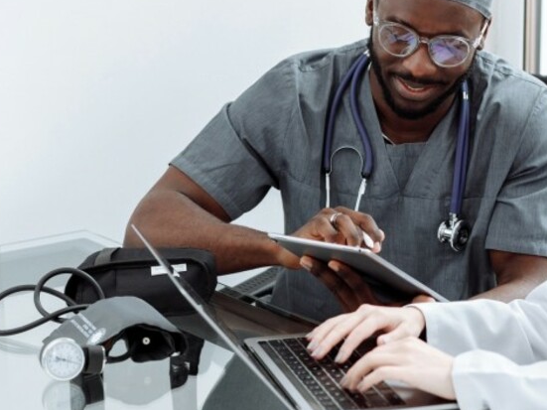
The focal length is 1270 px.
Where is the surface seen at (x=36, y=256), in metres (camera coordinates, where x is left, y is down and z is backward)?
(0.43, 0.09, -2.32)

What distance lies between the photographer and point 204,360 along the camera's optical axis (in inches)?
68.1

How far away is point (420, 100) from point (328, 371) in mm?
759

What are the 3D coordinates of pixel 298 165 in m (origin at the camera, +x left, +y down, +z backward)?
(-0.05, -0.07, -2.30)

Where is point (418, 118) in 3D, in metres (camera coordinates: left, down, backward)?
(-0.25, -0.15, -2.22)

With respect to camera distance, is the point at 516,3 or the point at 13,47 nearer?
the point at 13,47

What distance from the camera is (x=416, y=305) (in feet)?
5.62

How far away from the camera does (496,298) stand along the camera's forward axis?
2.02 meters

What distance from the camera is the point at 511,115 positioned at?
2199 mm

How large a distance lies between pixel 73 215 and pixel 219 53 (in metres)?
0.45

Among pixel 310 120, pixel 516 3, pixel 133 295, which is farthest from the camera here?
pixel 516 3

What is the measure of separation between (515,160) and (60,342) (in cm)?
91

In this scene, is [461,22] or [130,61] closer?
[461,22]

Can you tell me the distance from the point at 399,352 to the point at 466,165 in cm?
81

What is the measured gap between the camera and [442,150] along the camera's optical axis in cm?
221

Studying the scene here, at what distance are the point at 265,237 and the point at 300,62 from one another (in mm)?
423

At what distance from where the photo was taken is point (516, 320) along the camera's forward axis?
1.75 m

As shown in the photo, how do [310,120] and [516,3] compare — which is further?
[516,3]

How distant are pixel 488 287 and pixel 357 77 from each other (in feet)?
1.45

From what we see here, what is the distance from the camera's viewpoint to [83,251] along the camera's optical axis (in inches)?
89.6

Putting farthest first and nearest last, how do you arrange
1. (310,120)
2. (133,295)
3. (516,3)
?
(516,3) > (310,120) > (133,295)

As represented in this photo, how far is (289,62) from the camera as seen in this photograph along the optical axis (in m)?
2.35

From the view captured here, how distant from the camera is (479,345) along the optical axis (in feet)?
5.62
